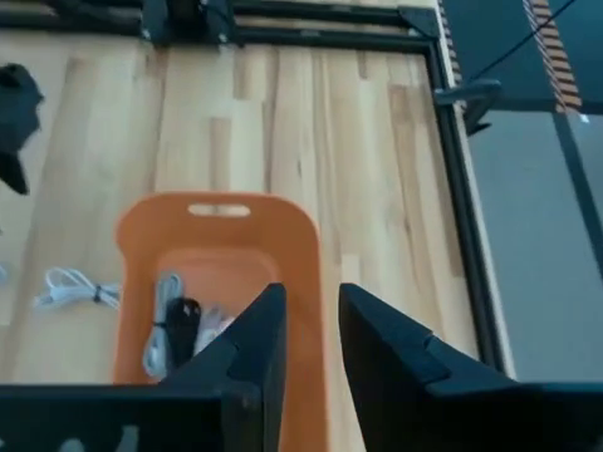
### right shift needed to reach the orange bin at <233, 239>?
nope

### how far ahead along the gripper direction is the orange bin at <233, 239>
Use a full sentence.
Along the gripper's pointing direction, the orange bin at <233, 239> lies ahead of the fingertips by 333 millimetres.

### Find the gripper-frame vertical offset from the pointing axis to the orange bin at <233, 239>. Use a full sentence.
For the arm to point straight at the orange bin at <233, 239>, its up/down shift in the gripper frame is 118 millimetres down.

